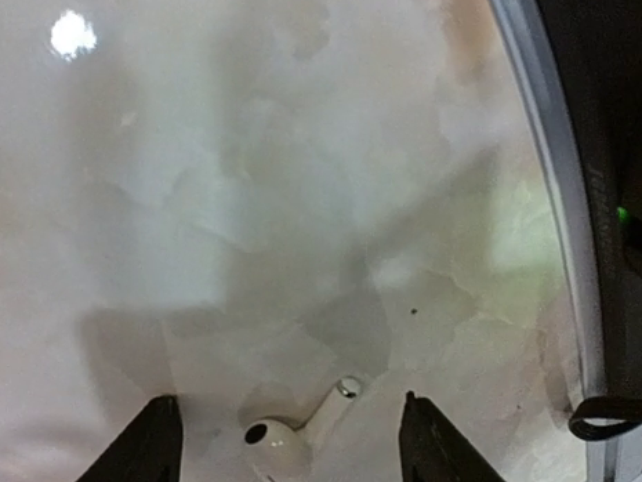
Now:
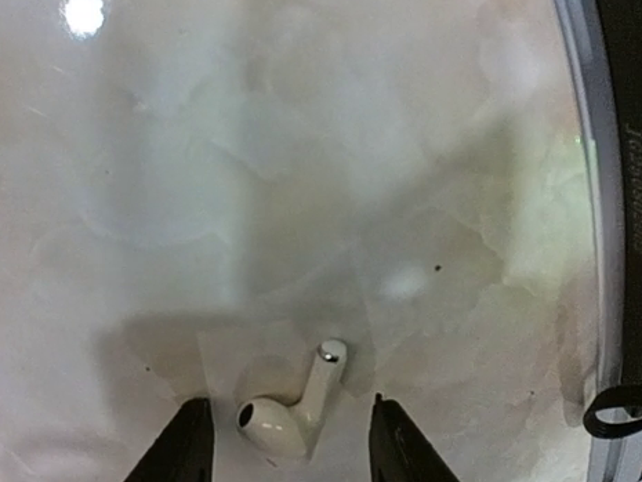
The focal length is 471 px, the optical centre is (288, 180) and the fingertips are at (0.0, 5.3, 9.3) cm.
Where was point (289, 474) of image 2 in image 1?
out of view
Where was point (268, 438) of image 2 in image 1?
[273, 456]
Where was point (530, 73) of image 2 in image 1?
[491, 130]
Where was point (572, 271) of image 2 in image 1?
[546, 298]
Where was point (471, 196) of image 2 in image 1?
[440, 247]
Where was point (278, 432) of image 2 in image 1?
[283, 452]
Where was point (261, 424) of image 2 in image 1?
[270, 443]
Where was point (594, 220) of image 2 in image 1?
[563, 252]
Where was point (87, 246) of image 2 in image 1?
[95, 317]
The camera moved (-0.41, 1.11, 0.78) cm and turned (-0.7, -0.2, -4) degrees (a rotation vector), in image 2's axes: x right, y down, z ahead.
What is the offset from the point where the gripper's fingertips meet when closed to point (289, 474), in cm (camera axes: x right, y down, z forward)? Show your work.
Same point in image 1: out of view, so can't triangulate
Depth by eye ≈ 10.7 cm
Right of the camera ≈ 0.0 cm
Down from the camera ≈ 7.7 cm
From the fingertips = (right, down, depth) - fingertips = (0.0, 7.7, 10.7) - (0.0, 5.3, 9.3) = (0.0, 2.4, 1.4) cm
Between the fingers? no
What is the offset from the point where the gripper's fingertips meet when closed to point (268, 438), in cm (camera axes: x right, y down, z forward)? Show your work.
Same point in image 1: (273, 456)
Lens distortion: too large to triangulate
Depth by eye ≈ 8.9 cm
Right of the camera ≈ -0.4 cm
Down from the camera ≈ 5.4 cm
From the fingertips = (right, down, depth) - fingertips = (-0.4, 5.4, 8.9) - (0.0, 5.3, 9.3) = (-0.4, 0.1, -0.4) cm
Between the fingers? yes
